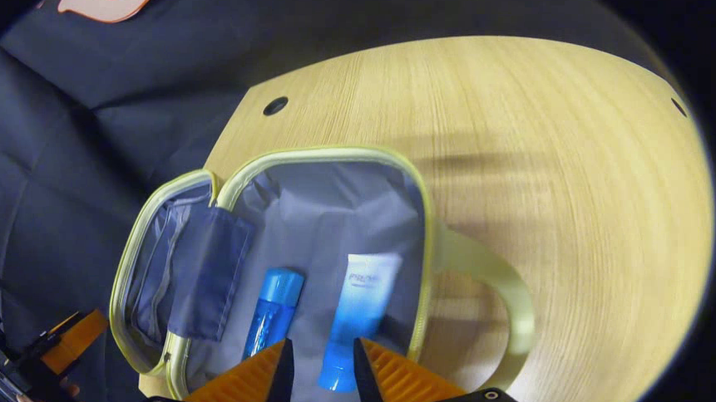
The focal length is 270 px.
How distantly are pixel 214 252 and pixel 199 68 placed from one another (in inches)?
17.37

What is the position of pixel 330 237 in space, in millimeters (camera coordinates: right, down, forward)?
(-28, 42, 269)

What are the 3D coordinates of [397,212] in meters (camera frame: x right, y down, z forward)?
(0.037, 0.011, 0.244)

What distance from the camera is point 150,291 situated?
290mm

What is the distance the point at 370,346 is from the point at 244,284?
19.1 centimetres

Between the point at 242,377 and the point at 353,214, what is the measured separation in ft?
0.68

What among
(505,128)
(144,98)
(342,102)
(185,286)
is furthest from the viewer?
(144,98)

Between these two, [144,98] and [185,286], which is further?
[144,98]

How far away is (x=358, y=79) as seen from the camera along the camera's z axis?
1.330 feet

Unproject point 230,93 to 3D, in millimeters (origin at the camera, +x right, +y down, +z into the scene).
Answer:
(-268, -282, 500)

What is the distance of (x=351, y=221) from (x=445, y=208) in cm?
9.6

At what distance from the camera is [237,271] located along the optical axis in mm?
264

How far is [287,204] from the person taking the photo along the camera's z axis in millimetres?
301

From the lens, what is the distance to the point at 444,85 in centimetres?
33.5

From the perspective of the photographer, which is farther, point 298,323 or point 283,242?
point 283,242

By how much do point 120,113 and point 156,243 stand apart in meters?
0.45

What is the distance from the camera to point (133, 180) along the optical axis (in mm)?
540

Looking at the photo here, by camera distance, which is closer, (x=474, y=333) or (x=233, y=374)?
(x=233, y=374)

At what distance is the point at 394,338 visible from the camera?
19.0 cm

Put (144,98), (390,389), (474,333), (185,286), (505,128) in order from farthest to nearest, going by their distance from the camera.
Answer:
(144,98) > (505,128) > (185,286) > (474,333) > (390,389)

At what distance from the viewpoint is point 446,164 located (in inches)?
10.86

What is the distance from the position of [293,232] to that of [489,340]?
23.7cm

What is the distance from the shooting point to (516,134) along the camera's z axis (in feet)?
0.86
